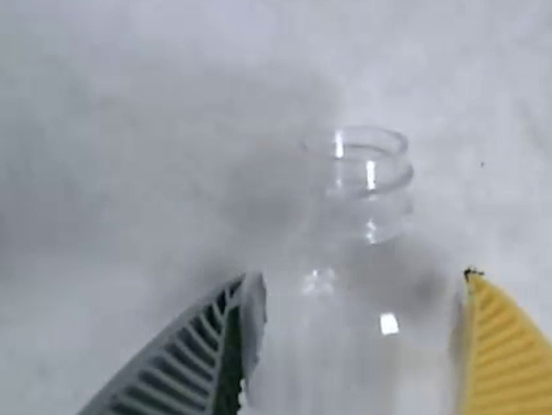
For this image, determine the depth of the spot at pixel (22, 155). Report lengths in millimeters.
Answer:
129 mm
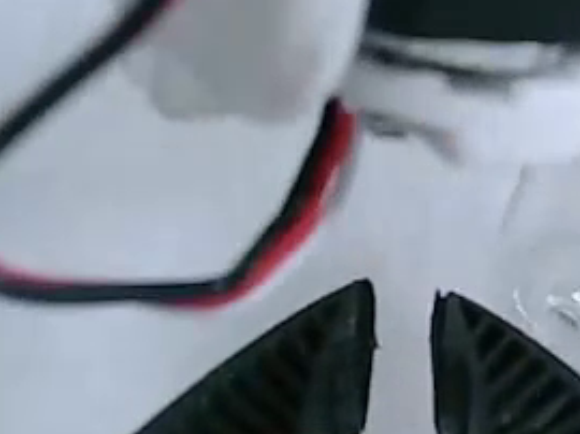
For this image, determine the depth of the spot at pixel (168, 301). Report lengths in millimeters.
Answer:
252 mm
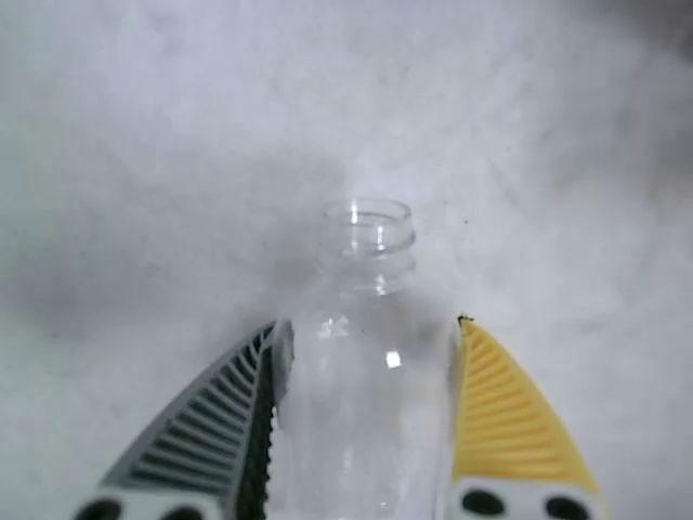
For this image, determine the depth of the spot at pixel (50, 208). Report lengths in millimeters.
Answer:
118 mm
